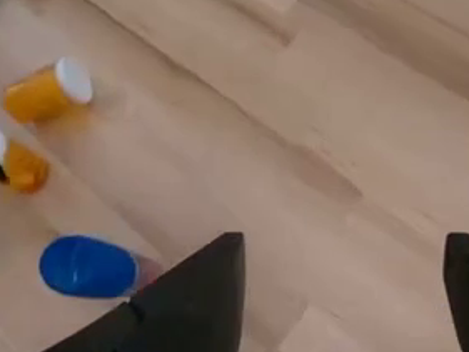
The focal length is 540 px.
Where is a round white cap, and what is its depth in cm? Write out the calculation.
Location: (72, 74)
Endpoints: (62, 58), (87, 101)
Apparent size = sqrt((87 - 62)^2 + (101 - 58)^2) = 50 px
Real size ≈ 4.3 cm
Depth = focal length * real size / apparent size = 540 * 4.3 / 50 = 46.4 cm
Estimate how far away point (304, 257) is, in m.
0.419
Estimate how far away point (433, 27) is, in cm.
46.6
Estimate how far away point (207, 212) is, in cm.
44.9
